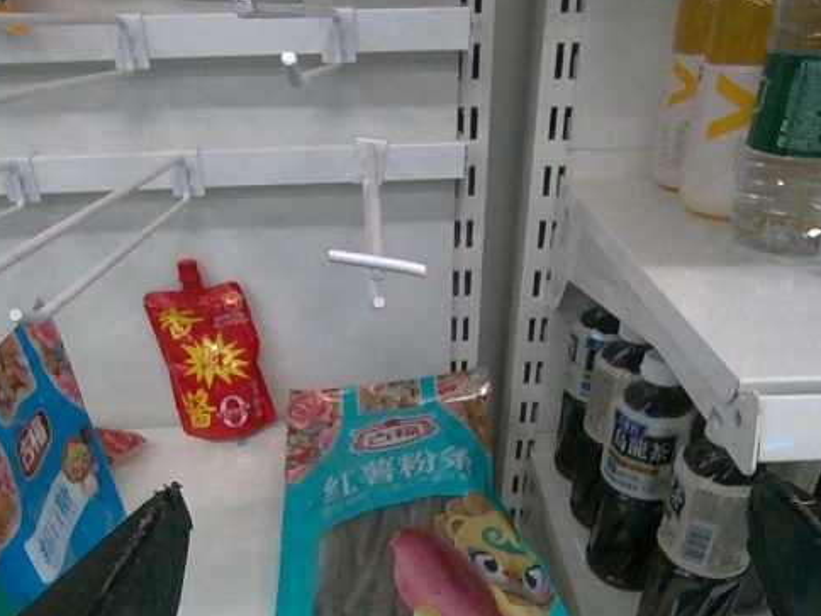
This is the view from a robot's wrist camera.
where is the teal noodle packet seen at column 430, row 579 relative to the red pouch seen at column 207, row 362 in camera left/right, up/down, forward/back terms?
19.9cm to the right, 14.3cm down and 19.1cm back
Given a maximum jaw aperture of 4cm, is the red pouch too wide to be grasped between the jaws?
yes
